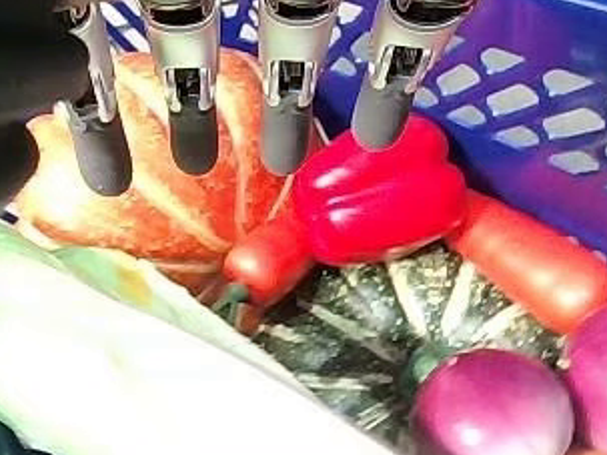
(1) i need the depth for pixel (151, 123)
In millimeters, please. A rough figure will do.
Solution: 348 mm.
(2) Find out if pixel (557, 449) is farther than 140 mm from the camera
Yes or no?
Solution: yes
(3) How much farther away does pixel (457, 397) sit than pixel (109, 121) (millimeters)? A rough figure will do.
Solution: I'd say 131 mm.
(4) Am I right that pixel (345, 269) is closer to the camera than pixel (87, 451), or not? Yes or no?
Solution: no
(5) Need depth of pixel (215, 421) from the camera. In millimeters, please. A rough figure will do.
Solution: 237 mm from the camera.
